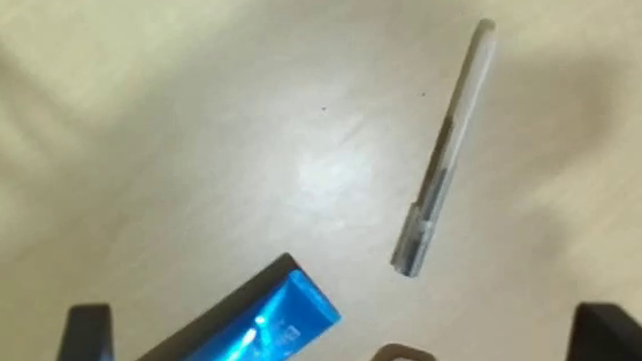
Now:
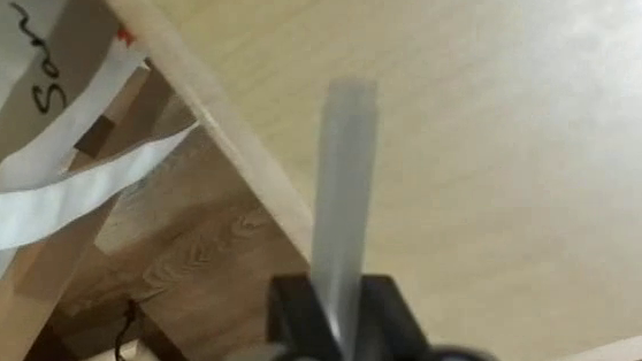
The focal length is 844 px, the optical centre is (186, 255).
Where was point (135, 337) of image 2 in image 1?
out of view
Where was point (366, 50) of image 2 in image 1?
out of view
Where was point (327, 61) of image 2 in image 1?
out of view
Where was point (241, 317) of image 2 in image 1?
out of view
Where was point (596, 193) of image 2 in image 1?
out of view
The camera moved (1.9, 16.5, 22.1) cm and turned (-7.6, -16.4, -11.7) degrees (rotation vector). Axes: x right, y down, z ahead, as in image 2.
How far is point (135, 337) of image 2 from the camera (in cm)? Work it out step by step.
Same point in image 1: out of view, so can't triangulate
Depth by eye ≈ 160.8 cm
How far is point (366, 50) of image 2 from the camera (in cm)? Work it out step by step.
Same point in image 1: out of view, so can't triangulate
Depth by eye ≈ 33.1 cm
